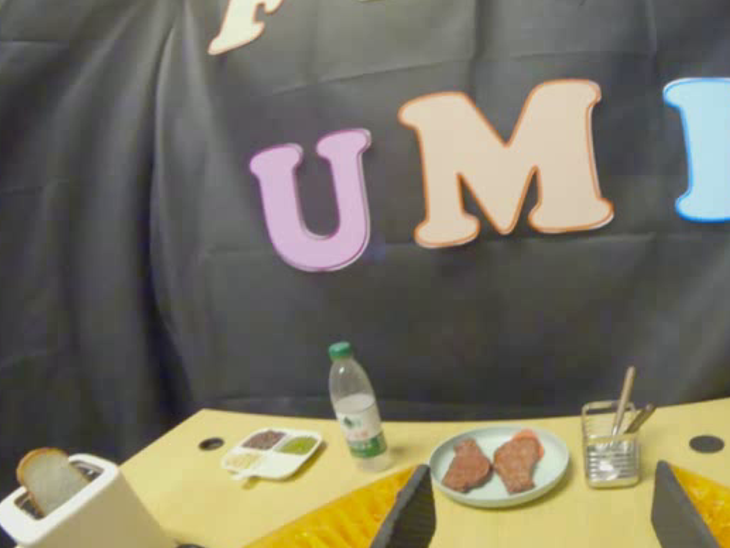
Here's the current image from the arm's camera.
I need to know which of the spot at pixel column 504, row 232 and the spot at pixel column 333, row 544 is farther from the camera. The spot at pixel column 504, row 232
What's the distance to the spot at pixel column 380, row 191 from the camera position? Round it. About 0.86 m
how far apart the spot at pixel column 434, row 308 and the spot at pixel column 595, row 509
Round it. About 0.50 m
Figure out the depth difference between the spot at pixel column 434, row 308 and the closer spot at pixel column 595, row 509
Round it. About 0.41 m
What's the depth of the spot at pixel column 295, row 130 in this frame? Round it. About 0.91 m
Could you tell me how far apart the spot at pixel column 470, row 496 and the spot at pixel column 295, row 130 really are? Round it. About 0.81 m
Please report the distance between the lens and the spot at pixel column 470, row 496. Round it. About 0.51 m
